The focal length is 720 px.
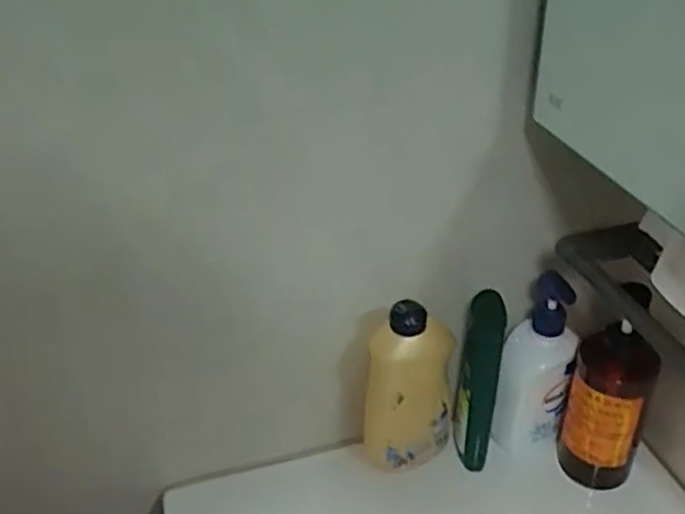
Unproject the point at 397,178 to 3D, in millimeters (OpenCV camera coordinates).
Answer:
(42, -60, 547)

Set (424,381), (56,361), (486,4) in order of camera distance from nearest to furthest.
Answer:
1. (486,4)
2. (424,381)
3. (56,361)

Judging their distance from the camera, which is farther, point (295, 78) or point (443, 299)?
point (443, 299)

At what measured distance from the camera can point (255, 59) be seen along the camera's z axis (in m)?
0.397

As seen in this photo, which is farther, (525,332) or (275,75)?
(525,332)

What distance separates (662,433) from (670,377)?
64mm

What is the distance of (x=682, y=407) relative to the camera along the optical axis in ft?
2.281

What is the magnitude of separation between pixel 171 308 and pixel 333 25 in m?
0.433

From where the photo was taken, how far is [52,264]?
677 millimetres

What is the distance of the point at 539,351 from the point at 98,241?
0.423 meters

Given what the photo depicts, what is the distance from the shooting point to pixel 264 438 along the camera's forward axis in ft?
2.525

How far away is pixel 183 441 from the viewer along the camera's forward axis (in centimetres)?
77.1

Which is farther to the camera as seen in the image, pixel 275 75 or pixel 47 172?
pixel 47 172

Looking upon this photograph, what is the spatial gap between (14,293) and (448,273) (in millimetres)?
415

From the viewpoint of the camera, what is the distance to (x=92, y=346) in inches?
28.43

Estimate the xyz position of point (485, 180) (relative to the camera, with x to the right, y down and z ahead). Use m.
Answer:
(0.121, -0.065, 0.605)

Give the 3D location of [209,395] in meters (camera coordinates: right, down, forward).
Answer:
(-0.136, 0.141, 0.743)

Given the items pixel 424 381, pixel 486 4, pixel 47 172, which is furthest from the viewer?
pixel 424 381

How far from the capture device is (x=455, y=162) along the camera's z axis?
1.875 ft

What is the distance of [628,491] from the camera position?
68.7 centimetres

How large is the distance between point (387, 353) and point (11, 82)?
0.366m

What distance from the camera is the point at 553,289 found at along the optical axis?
0.662 m

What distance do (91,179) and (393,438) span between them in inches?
14.13
